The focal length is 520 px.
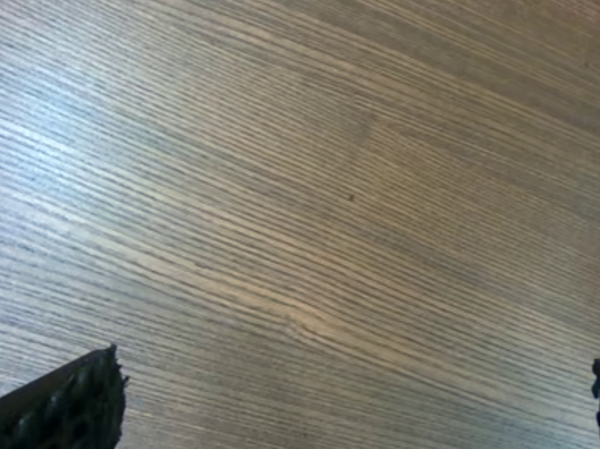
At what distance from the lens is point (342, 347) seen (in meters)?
0.217

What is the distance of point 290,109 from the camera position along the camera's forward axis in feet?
0.716

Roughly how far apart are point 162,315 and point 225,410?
4.5 centimetres

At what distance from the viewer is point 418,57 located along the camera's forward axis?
0.226m

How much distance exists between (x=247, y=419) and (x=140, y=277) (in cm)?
7.0

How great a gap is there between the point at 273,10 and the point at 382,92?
0.058m

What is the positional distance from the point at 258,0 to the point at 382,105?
0.225 feet

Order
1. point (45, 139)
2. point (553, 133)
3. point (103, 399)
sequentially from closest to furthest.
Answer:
point (103, 399) → point (45, 139) → point (553, 133)

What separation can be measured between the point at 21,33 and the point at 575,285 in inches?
10.16

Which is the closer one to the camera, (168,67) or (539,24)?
(168,67)

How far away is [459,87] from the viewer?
0.746 ft

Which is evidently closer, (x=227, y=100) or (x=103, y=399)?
(x=103, y=399)

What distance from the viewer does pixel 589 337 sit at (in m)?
0.230

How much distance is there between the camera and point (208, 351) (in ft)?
0.692

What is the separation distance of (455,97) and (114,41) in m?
0.145

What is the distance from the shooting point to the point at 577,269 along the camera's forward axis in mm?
231

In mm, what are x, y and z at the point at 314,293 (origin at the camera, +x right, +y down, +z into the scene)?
(7, 28, 216)

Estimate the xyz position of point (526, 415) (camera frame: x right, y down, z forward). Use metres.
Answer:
(0.103, 0.087, 0.225)

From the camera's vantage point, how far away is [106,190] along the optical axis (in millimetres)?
209

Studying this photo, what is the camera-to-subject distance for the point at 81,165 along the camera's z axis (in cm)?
20.8

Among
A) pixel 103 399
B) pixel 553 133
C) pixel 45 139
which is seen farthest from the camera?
pixel 553 133

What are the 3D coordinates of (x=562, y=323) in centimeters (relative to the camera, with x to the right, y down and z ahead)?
(12.4, 4.7, 22.9)

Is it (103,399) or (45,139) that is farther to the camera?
(45,139)
